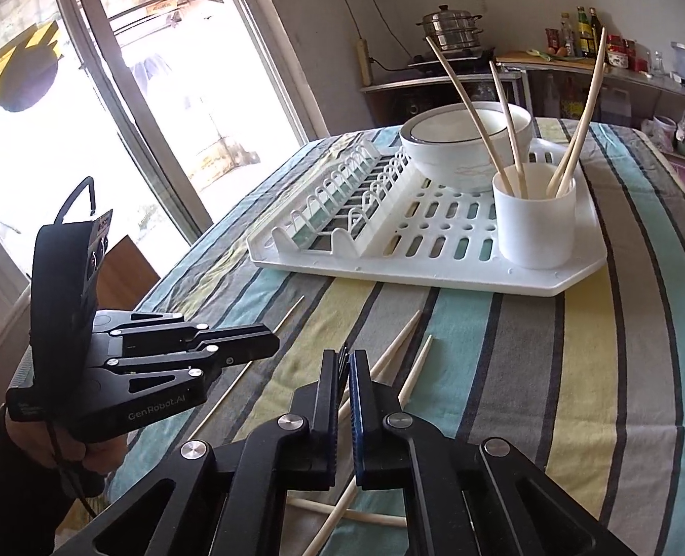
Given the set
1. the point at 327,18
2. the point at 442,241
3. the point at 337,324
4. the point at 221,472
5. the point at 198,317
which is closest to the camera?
the point at 221,472

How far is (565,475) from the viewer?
0.367 ft

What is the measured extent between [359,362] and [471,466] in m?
0.06

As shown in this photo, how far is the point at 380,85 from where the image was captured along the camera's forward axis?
3.885 feet

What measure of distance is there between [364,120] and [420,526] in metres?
1.52

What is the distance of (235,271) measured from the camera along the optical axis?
378mm

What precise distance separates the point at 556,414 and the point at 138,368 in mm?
240

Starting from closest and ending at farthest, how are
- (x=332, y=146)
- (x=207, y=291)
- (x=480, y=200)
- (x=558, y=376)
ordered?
(x=558, y=376) < (x=480, y=200) < (x=207, y=291) < (x=332, y=146)

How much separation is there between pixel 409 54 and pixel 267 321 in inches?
67.95

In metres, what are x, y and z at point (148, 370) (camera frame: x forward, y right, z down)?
(0.141, -0.106, 0.050)

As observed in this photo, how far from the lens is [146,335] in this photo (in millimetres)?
172

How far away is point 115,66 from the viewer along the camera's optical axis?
0.62 metres

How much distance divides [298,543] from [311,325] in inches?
6.88

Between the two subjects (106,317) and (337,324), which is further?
(337,324)

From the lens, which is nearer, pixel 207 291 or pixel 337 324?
pixel 337 324

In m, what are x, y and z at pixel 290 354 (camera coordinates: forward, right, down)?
(0.248, -0.043, 0.062)

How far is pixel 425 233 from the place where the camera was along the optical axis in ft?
0.96

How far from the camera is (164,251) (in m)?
1.03

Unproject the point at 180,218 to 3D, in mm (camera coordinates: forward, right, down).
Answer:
(993, -578, -214)

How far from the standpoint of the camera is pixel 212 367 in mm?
161

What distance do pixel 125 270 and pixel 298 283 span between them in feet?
2.72

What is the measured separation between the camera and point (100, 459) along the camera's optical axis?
12.7cm

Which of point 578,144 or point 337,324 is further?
point 337,324
